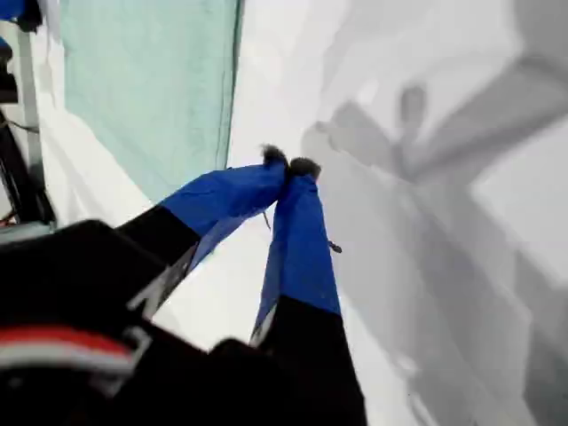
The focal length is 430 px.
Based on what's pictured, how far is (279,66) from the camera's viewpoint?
0.210 metres

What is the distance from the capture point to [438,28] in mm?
149

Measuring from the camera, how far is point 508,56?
0.131 m

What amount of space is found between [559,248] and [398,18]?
9.6cm

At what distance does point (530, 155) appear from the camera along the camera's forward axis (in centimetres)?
13.2

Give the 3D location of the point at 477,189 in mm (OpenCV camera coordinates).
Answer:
(66, -8, 148)

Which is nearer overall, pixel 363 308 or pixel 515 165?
pixel 515 165

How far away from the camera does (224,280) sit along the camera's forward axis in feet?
0.912

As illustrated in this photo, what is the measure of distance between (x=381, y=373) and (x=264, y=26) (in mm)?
170

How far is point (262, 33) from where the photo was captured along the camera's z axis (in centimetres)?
21.5

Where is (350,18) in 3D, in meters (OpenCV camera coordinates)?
(0.028, -0.078, 0.175)

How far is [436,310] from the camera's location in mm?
168

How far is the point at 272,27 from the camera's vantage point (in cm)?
20.9

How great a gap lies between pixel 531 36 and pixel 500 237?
6.2 centimetres

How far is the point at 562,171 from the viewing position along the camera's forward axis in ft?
0.416

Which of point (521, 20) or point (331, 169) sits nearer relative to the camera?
point (521, 20)

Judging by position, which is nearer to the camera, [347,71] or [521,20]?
[521,20]

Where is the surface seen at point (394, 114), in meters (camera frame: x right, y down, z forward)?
(0.043, -0.038, 0.166)

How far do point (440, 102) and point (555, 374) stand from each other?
0.095 metres

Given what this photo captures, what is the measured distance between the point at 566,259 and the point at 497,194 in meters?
0.028
